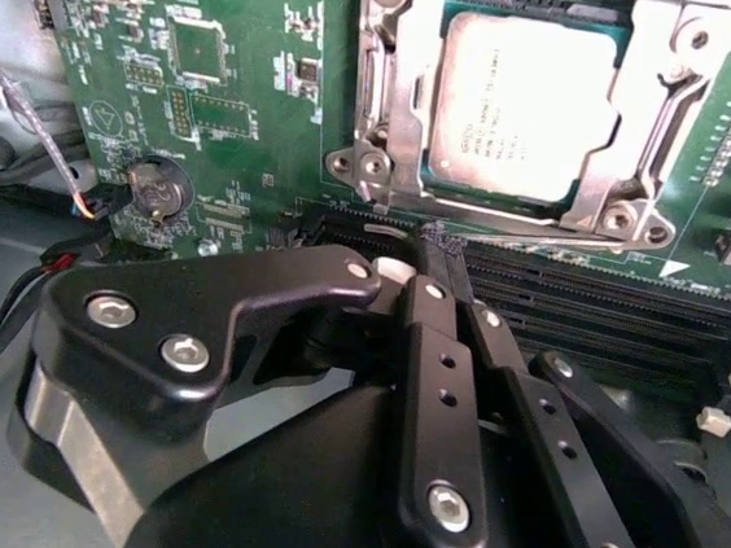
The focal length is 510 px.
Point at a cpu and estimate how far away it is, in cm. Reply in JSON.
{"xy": [524, 106], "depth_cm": 12.5}
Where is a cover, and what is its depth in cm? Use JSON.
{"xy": [392, 93], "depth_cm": 13.5}
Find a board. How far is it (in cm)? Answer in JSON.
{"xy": [240, 132], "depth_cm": 16.1}
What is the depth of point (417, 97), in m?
0.132
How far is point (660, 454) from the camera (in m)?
0.101
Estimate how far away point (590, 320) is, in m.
0.165
